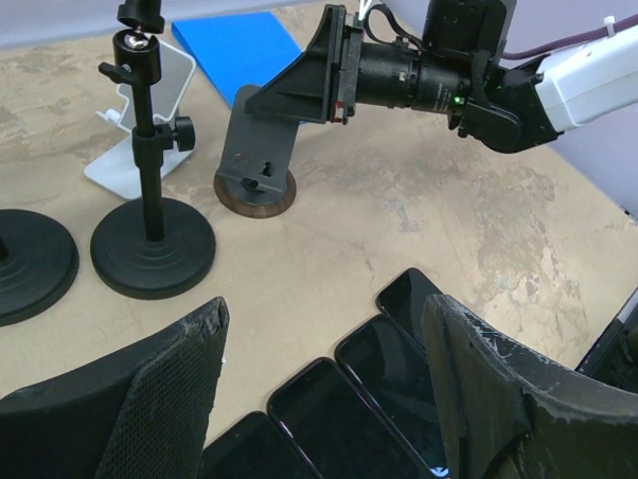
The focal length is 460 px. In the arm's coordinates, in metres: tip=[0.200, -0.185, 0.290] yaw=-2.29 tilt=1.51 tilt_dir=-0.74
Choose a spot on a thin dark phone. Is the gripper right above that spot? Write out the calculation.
Thin dark phone: pixel (403, 296)
Where the gripper would land: (251, 475)
Gap right in the picture ≈ 0.135 m
Gap up in the picture ≈ 0.180 m
Picture right, in the arm's axes = (cos(yaw), sin(yaw)) = (cos(-2.29), sin(-2.29)) = (-0.659, -0.752)
Picture up, in the arm's axes = (-sin(yaw), cos(yaw)) = (0.752, -0.659)
Move = gap right × picture right + gap up × picture up = 0.135 × (-0.659, -0.752) + 0.180 × (0.752, -0.659) = (0.046, -0.220) m
Goal = tip + move = (0.200, -0.185) + (0.046, -0.220) = (0.246, -0.405) m
Length of the move = √(0.046² + (-0.220)²) = 0.225 m
Lined up (within 0.02 m)? 0.225 ≥ 0.02, so no
